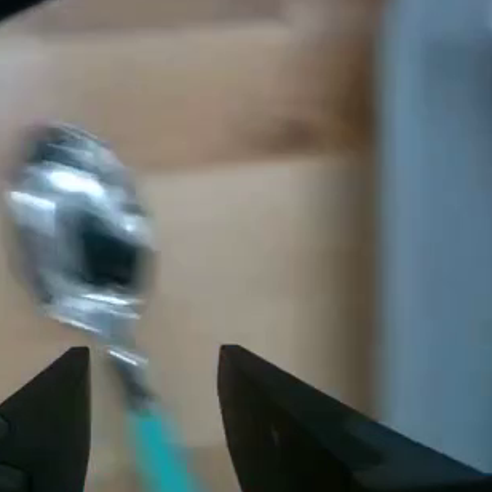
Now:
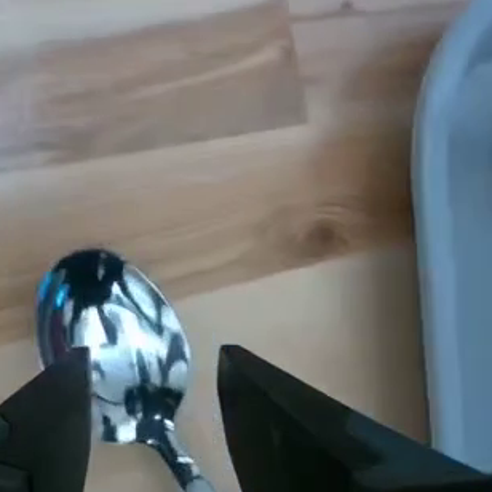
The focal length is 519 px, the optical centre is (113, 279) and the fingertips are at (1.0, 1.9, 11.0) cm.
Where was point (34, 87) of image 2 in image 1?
out of view
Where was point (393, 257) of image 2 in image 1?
[363, 162]
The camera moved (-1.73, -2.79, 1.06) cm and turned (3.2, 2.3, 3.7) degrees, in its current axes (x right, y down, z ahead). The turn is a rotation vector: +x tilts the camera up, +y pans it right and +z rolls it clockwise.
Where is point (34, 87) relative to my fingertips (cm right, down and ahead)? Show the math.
Same point in image 1: out of view, so can't triangulate
Estimated depth: about 14.1 cm
Right of the camera = (x - centre x) * depth / focal length = (34 - 113) * 14.1 / 519 = -2.1 cm
Down from the camera = (y - centre y) * depth / focal length = (87 - 279) * 14.1 / 519 = -5.2 cm
From the fingertips = (right, down, depth) - fingertips = (-2.1, -5.2, 14.1) - (1.0, 1.9, 11.0) = (-3.1, -7.1, 3.1) cm
Between the fingers? no
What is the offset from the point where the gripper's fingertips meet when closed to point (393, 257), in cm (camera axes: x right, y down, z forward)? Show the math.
Same point in image 1: (363, 162)
Lens distortion: small
Without the rotation = (363, 162) rotated by (-3.2, -2.3, -3.7) degrees = (328, 179)
Shift in y = 179 - 257 = -78 px
Pixels from centre = 179 - 279 = -100 px
Depth = (focal length * move down - pixels from centre * move ahead) / shift = (519 * (-2.79) - (-100) * 1.06) / (-78) = (-1448.01 - (-106)) / (-78) = -1342.01 / (-78) = 17.2 cm
Right of the camera = (x - centre x) * depth / focal length = (393 - 113) * 17.2 / 519 = 9.3 cm
Down from the camera = (y - centre y) * depth / focal length = (257 - 279) * 17.2 / 519 = -0.7 cm
From the fingertips = (right, down, depth) - fingertips = (9.3, -0.7, 17.2) - (1.0, 1.9, 11.0) = (8.3, -2.6, 6.2) cm
Between the fingers? no
